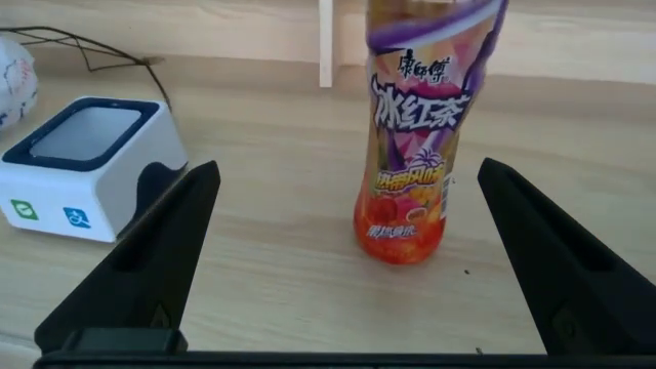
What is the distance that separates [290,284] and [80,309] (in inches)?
7.07

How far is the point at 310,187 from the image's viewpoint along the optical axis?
0.319 metres

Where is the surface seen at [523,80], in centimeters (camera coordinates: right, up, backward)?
(29.0, 15.5, -49.1)

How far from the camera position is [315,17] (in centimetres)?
52.9

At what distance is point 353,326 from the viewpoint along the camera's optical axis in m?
0.216

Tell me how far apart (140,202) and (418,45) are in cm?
24.6

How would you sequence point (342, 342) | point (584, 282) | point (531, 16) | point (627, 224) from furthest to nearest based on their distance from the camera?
point (531, 16)
point (627, 224)
point (342, 342)
point (584, 282)

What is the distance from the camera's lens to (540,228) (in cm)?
8.8

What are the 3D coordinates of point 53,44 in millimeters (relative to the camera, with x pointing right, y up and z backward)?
(-543, 283, -671)

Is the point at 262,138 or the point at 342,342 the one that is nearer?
the point at 342,342

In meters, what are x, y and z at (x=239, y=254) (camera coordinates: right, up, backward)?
(-0.066, -0.053, -0.259)

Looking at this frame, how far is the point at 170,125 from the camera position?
0.999ft

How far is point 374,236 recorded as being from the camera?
22.8 cm

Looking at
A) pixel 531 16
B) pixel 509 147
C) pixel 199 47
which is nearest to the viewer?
pixel 509 147

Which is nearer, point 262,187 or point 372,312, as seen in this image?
point 372,312

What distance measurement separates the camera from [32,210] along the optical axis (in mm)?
249

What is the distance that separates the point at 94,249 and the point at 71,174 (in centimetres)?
6.5

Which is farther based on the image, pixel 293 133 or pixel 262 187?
pixel 293 133

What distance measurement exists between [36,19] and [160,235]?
0.847 meters

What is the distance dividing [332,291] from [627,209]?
27.2 cm

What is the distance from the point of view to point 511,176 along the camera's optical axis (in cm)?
10.8

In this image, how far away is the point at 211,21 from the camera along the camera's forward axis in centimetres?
57.5

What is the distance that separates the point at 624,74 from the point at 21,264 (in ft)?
2.368
